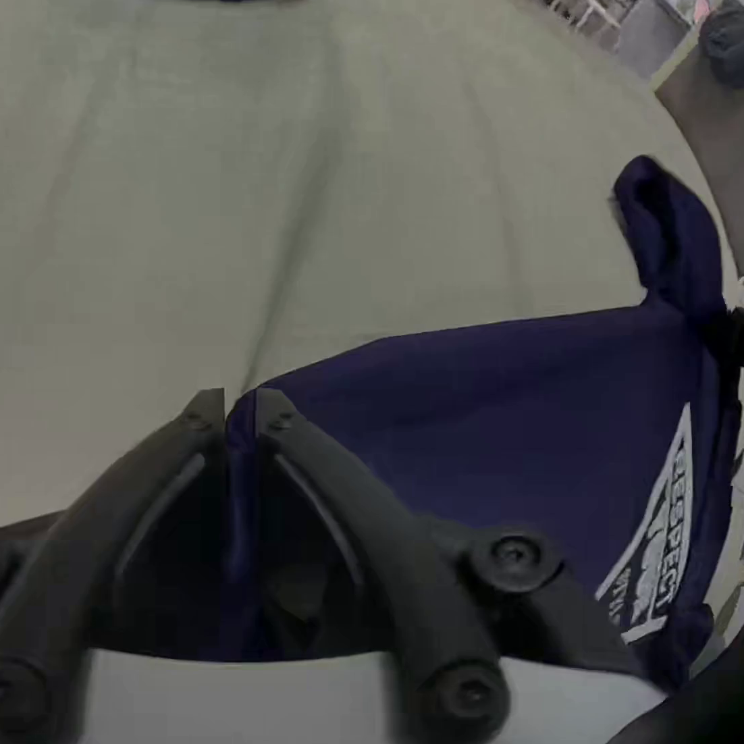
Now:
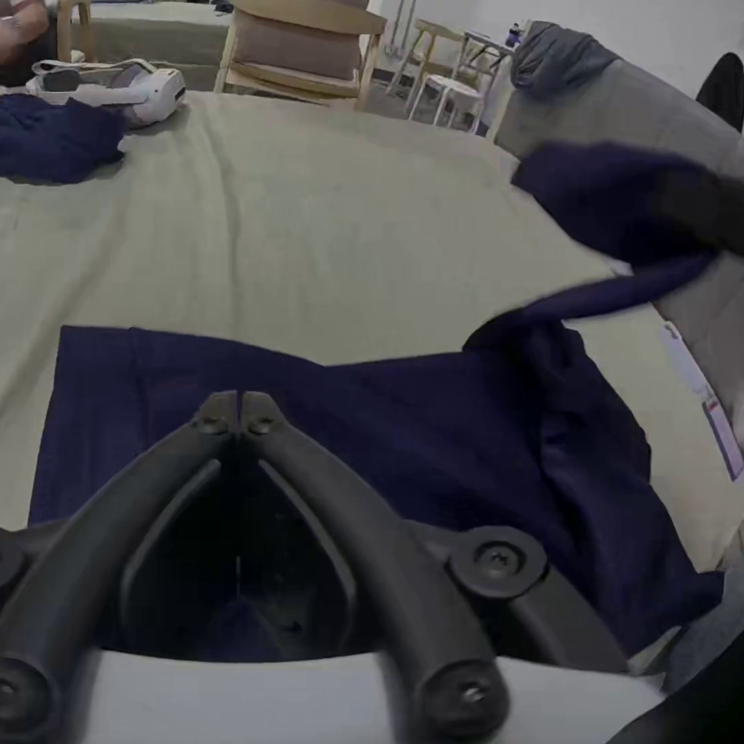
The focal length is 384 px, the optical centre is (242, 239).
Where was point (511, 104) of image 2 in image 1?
[685, 65]
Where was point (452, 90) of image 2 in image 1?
[594, 10]
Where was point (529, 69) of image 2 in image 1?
[721, 44]
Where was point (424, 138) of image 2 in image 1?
[609, 64]
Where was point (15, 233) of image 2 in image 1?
[133, 76]
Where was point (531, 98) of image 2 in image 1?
[714, 74]
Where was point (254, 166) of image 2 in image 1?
[481, 40]
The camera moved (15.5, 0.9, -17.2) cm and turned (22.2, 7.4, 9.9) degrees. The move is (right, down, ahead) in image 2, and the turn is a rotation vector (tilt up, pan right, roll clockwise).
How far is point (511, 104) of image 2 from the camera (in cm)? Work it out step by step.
Match in image 1: (685, 65)
Lens distortion: too large to triangulate
Estimated depth ~ 86.9 cm
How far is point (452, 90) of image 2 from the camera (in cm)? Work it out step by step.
Match in image 1: (594, 10)
Lens distortion: too large to triangulate
Estimated depth ~ 167.4 cm
